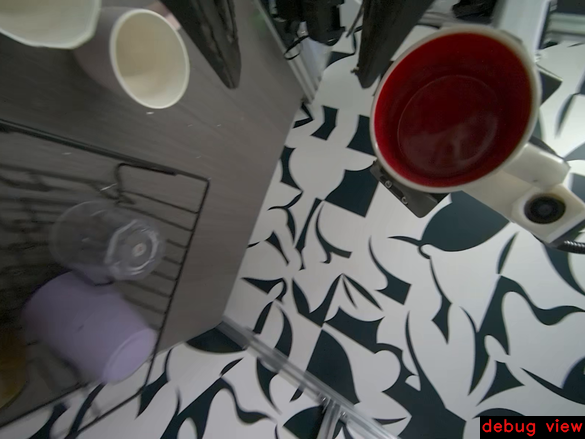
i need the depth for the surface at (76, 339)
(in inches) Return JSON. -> {"value_in": 10.2}
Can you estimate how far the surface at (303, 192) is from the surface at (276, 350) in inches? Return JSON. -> {"value_in": 18.6}
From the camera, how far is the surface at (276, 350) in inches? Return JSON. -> {"value_in": 30.4}
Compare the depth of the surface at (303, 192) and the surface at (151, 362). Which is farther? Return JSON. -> {"value": "surface at (303, 192)"}
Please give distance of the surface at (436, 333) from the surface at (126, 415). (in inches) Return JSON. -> {"value_in": 27.3}
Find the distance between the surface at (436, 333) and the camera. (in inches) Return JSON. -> {"value_in": 24.1}
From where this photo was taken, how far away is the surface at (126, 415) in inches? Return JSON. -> {"value_in": 18.5}
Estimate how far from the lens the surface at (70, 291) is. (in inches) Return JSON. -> {"value_in": 11.1}
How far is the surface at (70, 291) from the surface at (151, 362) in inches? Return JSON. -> {"value_in": 14.1}
